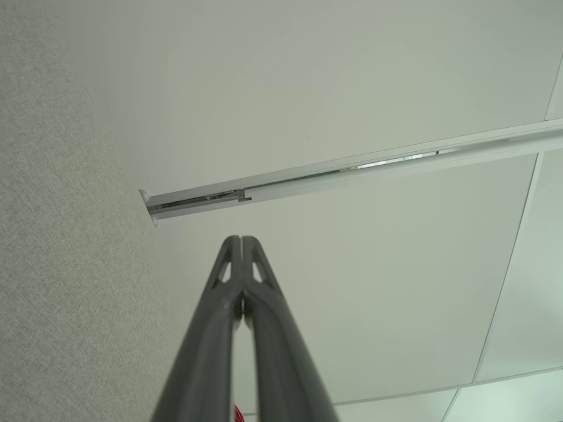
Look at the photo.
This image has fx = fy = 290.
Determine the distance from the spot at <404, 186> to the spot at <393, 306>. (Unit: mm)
455 mm
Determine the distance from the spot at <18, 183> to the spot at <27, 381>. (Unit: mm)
132 mm
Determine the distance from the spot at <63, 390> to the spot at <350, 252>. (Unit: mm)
801 mm
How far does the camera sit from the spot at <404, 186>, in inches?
32 in
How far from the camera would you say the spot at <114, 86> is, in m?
0.58 m
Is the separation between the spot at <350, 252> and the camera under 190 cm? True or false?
True
